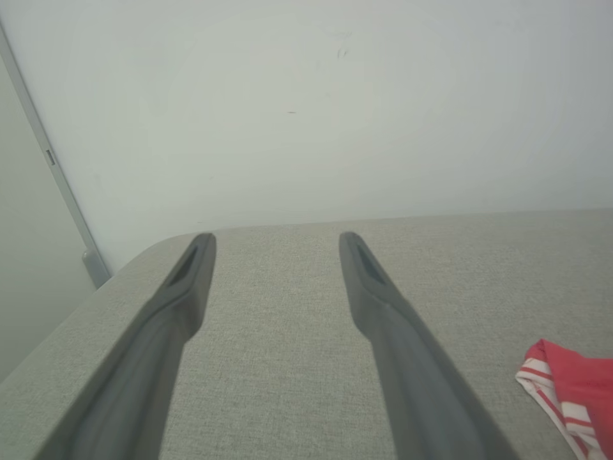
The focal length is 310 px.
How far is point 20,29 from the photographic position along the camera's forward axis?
0.589 meters

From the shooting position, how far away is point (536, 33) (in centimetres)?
51.0

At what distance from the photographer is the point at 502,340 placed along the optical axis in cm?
26.1

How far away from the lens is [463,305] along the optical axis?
0.985 feet

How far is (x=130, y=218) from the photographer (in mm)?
804

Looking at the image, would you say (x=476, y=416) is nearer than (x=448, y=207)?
Yes

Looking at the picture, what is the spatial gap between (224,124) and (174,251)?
11.86 inches

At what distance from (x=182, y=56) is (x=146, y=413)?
69.2 centimetres

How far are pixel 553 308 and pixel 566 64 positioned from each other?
19.09 inches

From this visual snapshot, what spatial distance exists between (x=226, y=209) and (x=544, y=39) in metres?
0.695

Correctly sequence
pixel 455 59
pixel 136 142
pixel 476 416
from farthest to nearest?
pixel 136 142 > pixel 455 59 > pixel 476 416

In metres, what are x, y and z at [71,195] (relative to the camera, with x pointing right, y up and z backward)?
(-0.623, 0.092, -0.780)

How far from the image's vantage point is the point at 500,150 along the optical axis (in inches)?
23.81

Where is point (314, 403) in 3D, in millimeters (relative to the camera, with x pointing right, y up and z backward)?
(6, -130, -236)

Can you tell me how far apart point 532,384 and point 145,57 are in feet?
2.527

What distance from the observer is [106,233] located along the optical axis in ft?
2.759

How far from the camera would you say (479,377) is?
0.237 metres

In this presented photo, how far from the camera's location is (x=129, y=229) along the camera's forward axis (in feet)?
2.698

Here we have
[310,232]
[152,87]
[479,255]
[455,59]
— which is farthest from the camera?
[152,87]

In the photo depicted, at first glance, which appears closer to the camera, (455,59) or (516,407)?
(516,407)

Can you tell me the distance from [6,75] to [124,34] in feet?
0.940

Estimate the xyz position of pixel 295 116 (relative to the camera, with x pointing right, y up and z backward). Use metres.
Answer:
(-0.022, 0.231, -0.624)
